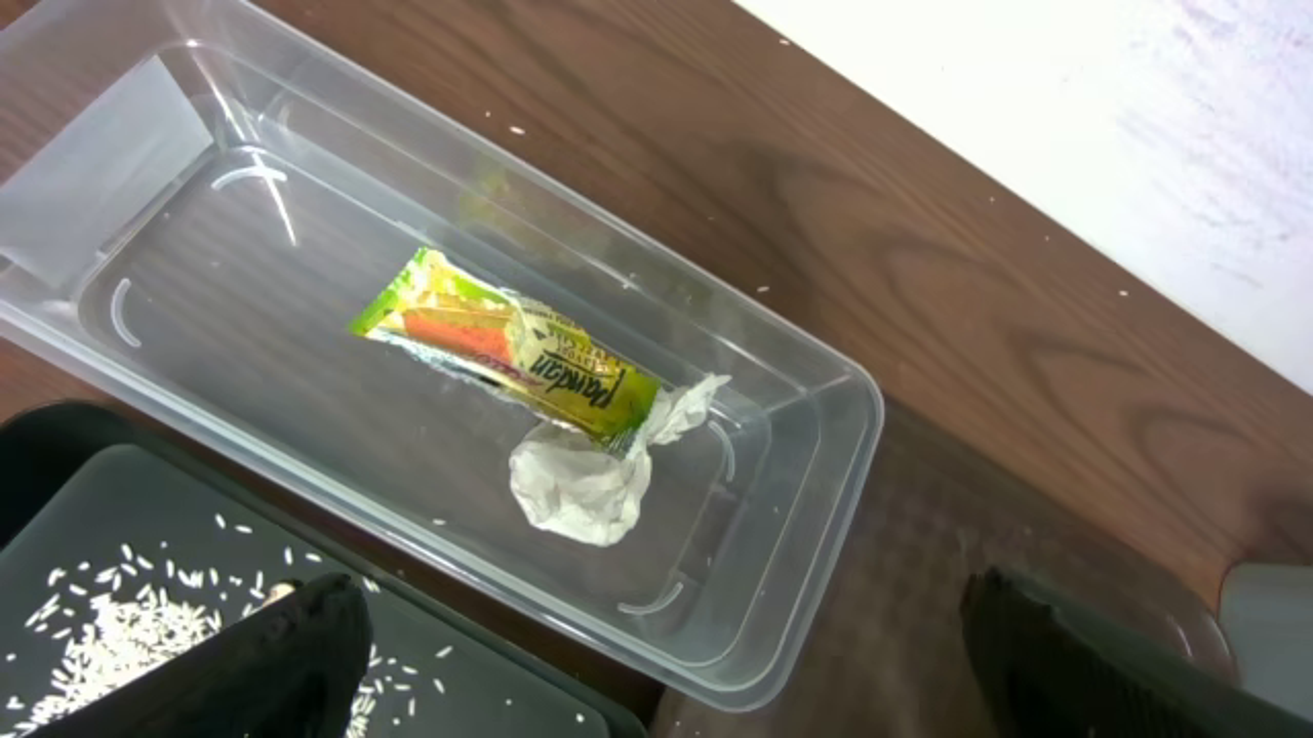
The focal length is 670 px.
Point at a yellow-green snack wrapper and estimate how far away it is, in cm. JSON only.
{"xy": [481, 331], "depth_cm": 30.1}
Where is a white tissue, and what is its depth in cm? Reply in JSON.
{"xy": [581, 488], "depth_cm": 28.5}
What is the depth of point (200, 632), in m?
0.261
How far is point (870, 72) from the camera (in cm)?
42.8
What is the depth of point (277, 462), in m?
0.259
